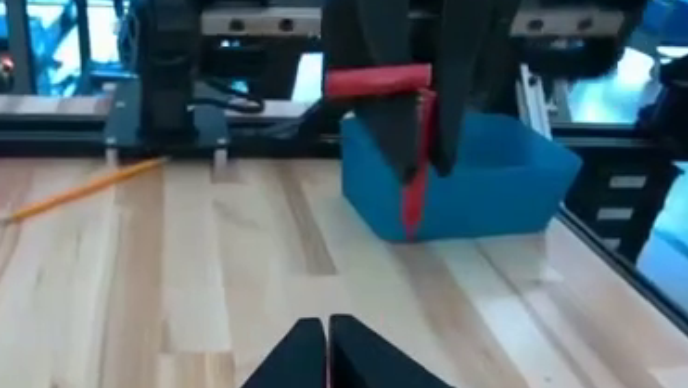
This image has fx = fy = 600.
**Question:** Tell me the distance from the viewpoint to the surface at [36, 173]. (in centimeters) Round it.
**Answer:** About 53cm.

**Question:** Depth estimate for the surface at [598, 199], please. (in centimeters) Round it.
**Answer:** About 74cm.

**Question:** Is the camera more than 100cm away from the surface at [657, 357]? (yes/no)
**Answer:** No.

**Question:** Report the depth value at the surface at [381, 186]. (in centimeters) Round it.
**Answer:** About 49cm.

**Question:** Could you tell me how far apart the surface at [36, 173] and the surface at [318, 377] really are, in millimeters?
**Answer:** About 539mm.

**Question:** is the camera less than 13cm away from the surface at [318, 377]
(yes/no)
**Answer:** Yes.

